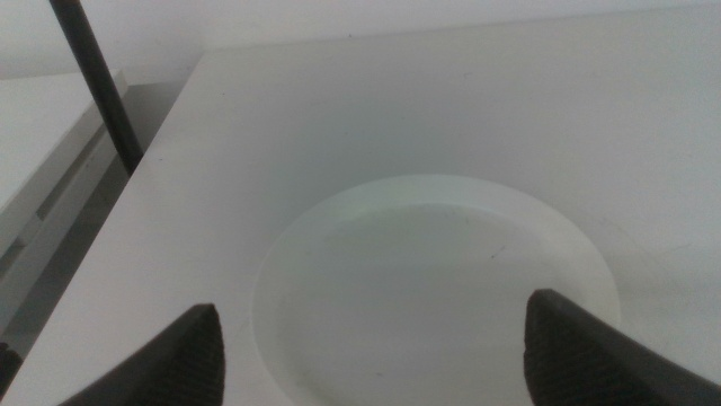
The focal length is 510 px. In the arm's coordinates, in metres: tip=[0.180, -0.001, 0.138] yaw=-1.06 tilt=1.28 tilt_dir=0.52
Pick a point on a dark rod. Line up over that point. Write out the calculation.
Dark rod: at (96, 67)
Spot straight below the gripper: below the image
Offset right in the image ≈ -0.201 m
Offset up in the image ≈ 0.290 m
Image right, in the arm's axes = (cos(yaw), sin(yaw)) = (cos(-1.06), sin(-1.06)) = (0.489, -0.872)
Image up, in the arm's axes = (-sin(yaw), cos(yaw)) = (0.872, 0.489)
Move = offset right × image right + offset up × image up = -0.201 × (0.489, -0.872) + 0.290 × (0.872, 0.489) = (0.155, 0.317) m
New position = tip + move = (0.180, -0.001) + (0.155, 0.317) = (0.335, 0.316) m
Length of the move = √(0.155² + 0.317²) = 0.353 m
Lined up already (within 0.02 m)? 0.353 ≥ 0.02, so no
